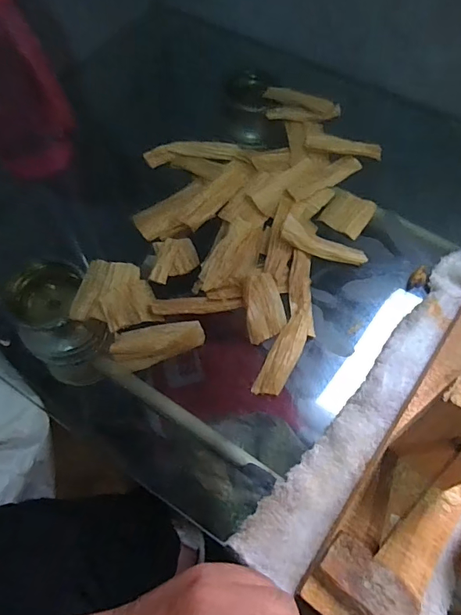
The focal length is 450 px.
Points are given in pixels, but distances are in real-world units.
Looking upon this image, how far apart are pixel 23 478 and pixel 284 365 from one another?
0.877ft

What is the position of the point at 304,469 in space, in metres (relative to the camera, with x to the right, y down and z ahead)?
(0.052, 0.113, 0.311)

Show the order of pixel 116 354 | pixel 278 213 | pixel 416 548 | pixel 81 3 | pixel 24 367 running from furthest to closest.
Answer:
pixel 24 367, pixel 81 3, pixel 278 213, pixel 116 354, pixel 416 548

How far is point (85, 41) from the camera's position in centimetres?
52.2

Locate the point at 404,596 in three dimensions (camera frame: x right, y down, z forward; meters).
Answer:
(0.098, 0.163, 0.251)

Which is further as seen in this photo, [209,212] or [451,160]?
[451,160]

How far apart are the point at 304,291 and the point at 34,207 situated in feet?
1.251

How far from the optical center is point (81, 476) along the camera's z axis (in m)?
0.611

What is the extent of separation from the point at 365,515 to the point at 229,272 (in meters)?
0.209

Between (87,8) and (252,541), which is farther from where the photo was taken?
(87,8)

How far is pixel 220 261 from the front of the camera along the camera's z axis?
0.385 m

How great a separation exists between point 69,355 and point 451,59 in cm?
48.4

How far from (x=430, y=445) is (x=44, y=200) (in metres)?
0.518

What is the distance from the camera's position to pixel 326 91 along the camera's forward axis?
53.5 cm

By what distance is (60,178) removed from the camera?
0.575 m

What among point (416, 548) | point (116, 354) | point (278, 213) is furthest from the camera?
point (278, 213)

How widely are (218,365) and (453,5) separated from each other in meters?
0.456

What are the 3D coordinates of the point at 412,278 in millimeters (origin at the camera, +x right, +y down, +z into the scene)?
(160, -26, 390)

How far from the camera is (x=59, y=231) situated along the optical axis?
23.87 inches

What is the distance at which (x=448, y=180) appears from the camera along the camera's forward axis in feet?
1.735

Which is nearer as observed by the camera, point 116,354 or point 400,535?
point 400,535

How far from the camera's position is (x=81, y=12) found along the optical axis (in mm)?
500

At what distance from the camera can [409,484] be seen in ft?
0.955
